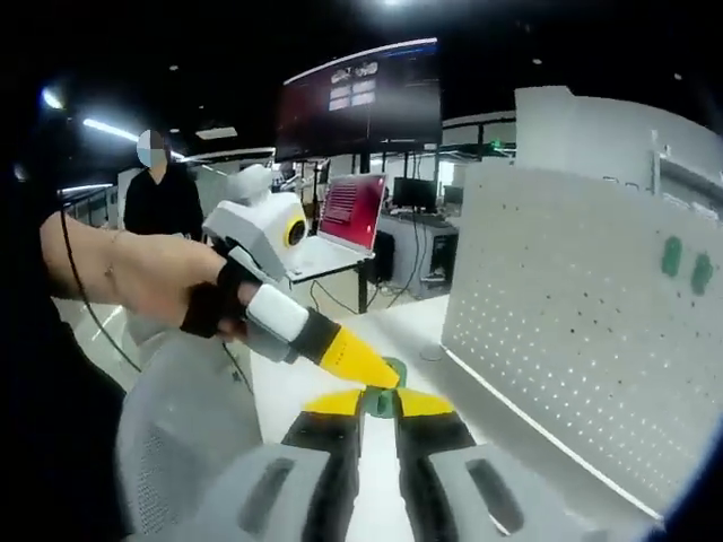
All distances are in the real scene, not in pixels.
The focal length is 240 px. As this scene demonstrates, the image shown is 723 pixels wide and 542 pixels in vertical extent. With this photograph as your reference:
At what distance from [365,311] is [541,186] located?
0.798 m

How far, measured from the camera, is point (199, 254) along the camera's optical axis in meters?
0.127

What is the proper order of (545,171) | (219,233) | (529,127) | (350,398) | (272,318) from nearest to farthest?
(350,398) → (272,318) → (219,233) → (545,171) → (529,127)

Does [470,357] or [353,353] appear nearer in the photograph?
[353,353]

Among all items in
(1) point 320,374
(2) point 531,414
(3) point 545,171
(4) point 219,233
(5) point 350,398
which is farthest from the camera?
(1) point 320,374

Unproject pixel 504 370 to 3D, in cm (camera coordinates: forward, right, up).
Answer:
(33.7, 21.6, -15.7)

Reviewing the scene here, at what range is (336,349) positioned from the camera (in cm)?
12.3

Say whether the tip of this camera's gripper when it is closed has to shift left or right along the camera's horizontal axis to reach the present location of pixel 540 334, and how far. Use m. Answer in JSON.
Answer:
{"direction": "right", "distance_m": 0.224}

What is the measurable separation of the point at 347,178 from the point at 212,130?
5.491 metres

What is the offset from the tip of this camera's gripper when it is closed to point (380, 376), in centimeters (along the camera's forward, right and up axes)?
(0.3, -0.9, -0.2)

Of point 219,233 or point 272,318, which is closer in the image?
point 272,318

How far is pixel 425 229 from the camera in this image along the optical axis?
238.5 centimetres

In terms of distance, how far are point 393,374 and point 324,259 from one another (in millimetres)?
591

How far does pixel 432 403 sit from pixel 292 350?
8.7cm

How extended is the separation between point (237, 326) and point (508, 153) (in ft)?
13.194

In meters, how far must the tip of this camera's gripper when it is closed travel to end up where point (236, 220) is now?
0.145

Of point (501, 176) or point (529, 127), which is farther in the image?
point (529, 127)

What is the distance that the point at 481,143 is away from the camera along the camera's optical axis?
3320 millimetres

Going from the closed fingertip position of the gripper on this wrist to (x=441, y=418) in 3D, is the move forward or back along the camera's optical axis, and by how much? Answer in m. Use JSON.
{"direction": "back", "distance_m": 0.049}

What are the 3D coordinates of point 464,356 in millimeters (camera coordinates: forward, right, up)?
(425, 173, -153)

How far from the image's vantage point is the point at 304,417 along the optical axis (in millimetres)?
76

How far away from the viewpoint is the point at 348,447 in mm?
59

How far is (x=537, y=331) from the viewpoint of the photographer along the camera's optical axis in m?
0.281

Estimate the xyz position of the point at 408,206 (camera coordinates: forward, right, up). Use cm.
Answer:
(291.2, 41.4, 90.3)

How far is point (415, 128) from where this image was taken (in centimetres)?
49.8

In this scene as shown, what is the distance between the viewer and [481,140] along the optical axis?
3285 mm

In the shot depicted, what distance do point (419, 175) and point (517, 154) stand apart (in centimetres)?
288.5
